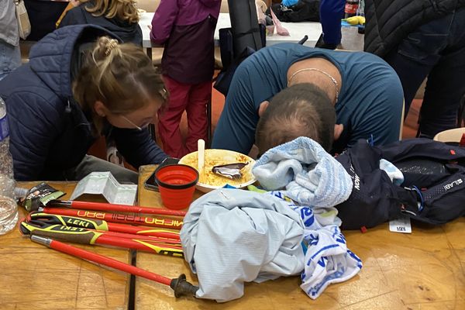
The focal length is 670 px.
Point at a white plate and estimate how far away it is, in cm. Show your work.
Pixel: (217, 160)
Endpoints: (179, 163), (251, 172)
Size in the image = √((251 - 179)² + (172 - 163)²) = 73 px
True size ≈ 20.0 cm
Depth = focal length × true size / size in the image = 670 × 20.0 / 73 = 183.6 cm
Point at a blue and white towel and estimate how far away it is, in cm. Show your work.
Pixel: (323, 252)
Endpoints: (280, 192), (334, 282)
Size in the image = √((334 - 280)² + (282 - 192)²) = 105 px
True size ≈ 23.6 cm
Depth = focal length × true size / size in the image = 670 × 23.6 / 105 = 150.6 cm
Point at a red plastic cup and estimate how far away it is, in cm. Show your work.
Pixel: (176, 185)
Endpoints: (175, 164), (177, 209)
Size in the image = √((177 - 175)² + (209 - 164)²) = 45 px
True size ≈ 11.5 cm
Depth = focal length × true size / size in the image = 670 × 11.5 / 45 = 171.2 cm
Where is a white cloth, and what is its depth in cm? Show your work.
Pixel: (241, 241)
Endpoints: (184, 250), (303, 230)
Size in the image = √((303 - 184)² + (250 - 230)²) = 121 px
True size ≈ 26.5 cm
Depth = focal length × true size / size in the image = 670 × 26.5 / 121 = 146.7 cm
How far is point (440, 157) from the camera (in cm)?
175.2
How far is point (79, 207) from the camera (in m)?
1.67
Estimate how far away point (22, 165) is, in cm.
191.3
